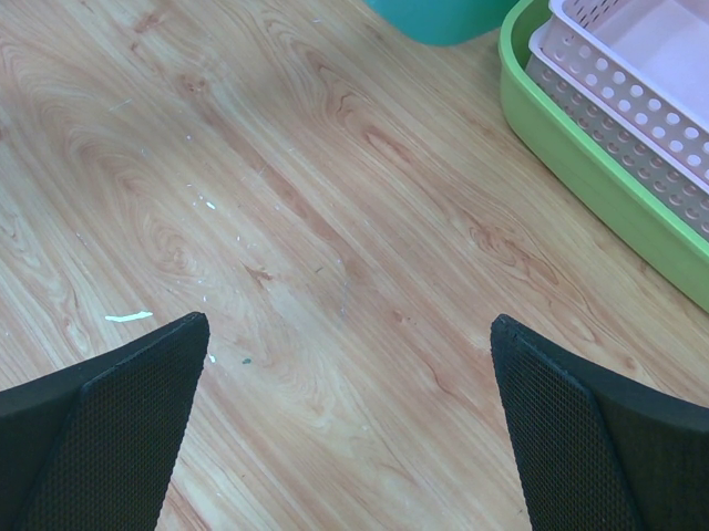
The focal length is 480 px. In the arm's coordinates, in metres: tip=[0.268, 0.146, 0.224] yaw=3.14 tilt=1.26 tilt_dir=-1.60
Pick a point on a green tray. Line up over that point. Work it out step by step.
Green tray: at (666, 242)
Spot straight below the gripper: (335, 401)
Error right in the image ≈ 0.237 m
Error up in the image ≈ 0.106 m
Image right, in the arm's axes = (cos(yaw), sin(yaw)) = (cos(3.14), sin(3.14)) = (-1.000, 0.002)
Image up, in the arm's axes = (-sin(yaw), cos(yaw)) = (-0.002, -1.000)
Move = error right × image right + error up × image up = 0.237 × (-1.000, 0.002) + 0.106 × (-0.002, -1.000) = (-0.237, -0.106) m
Goal = tip + move = (0.268, 0.146) + (-0.237, -0.106) = (0.031, 0.040) m
Length of the move = √((-0.237)² + (-0.106)²) = 0.260 m
Lined up before the move (within 0.02 m)? 0.260 ≥ 0.02, so no
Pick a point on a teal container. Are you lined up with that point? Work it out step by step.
Teal container: at (441, 22)
Spot straight below the gripper: (335, 401)
Error right in the image ≈ 0.090 m
Error up in the image ≈ 0.338 m
Image right, in the arm's axes = (cos(yaw), sin(yaw)) = (cos(3.14), sin(3.14)) = (-1.000, 0.002)
Image up, in the arm's axes = (-sin(yaw), cos(yaw)) = (-0.002, -1.000)
Move = error right × image right + error up × image up = 0.090 × (-1.000, 0.002) + 0.338 × (-0.002, -1.000) = (-0.091, -0.338) m
Goal = tip + move = (0.268, 0.146) + (-0.091, -0.338) = (0.177, -0.192) m
Length of the move = √((-0.091)² + (-0.338)²) = 0.350 m
Lined up (within 0.02 m)? 0.350 ≥ 0.02, so no
